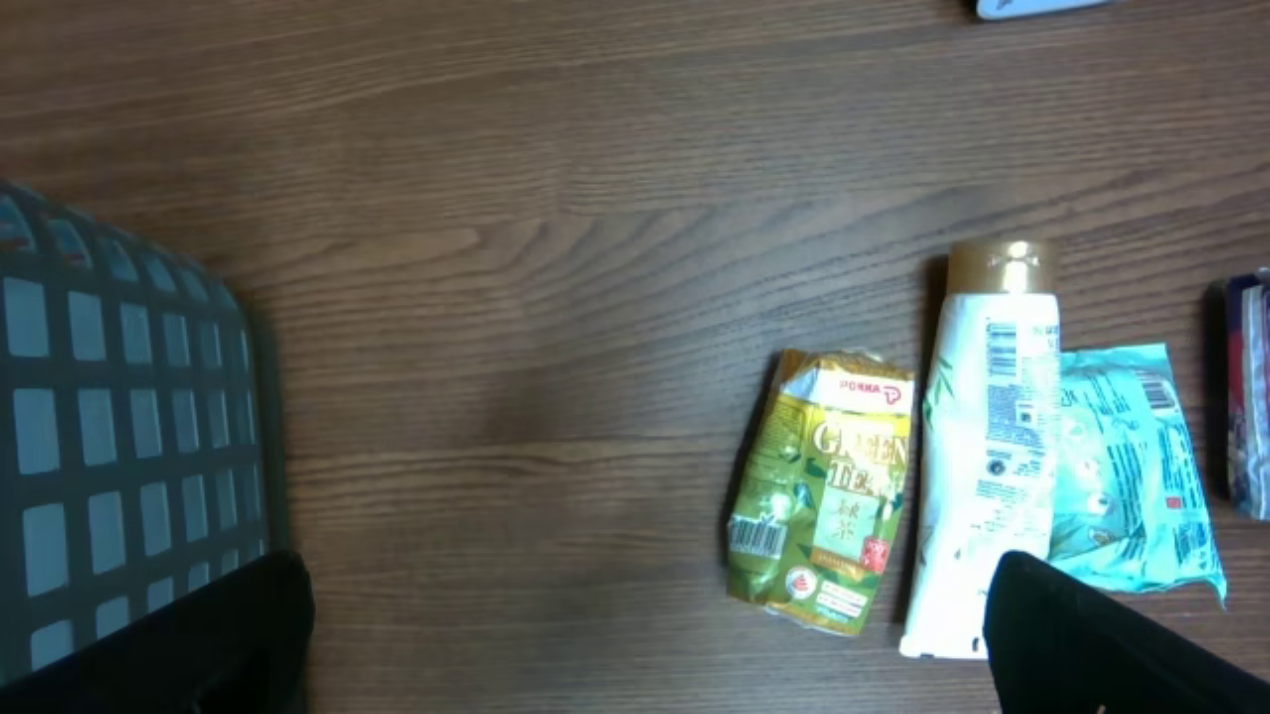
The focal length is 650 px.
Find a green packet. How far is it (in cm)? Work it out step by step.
Pixel: (814, 524)
Edge pixels: (786, 616), (863, 353)
Size in the image = √((863 − 786)² + (616 − 353)²) = 274 px
Physical size ≈ 12.9 cm
Distance from the camera = focal length × physical size ÷ size in the image = 650 × 12.9 ÷ 274 = 30.6 cm
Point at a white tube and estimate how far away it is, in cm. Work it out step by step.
Pixel: (989, 407)
Edge pixels: (968, 657), (1008, 243)
Size in the image = √((1008 − 968)² + (657 − 243)²) = 416 px
Physical size ≈ 20.4 cm
Distance from the camera = focal length × physical size ÷ size in the image = 650 × 20.4 ÷ 416 = 31.9 cm
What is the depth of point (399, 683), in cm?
35.5
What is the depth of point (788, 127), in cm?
35.8
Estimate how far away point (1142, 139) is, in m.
0.347
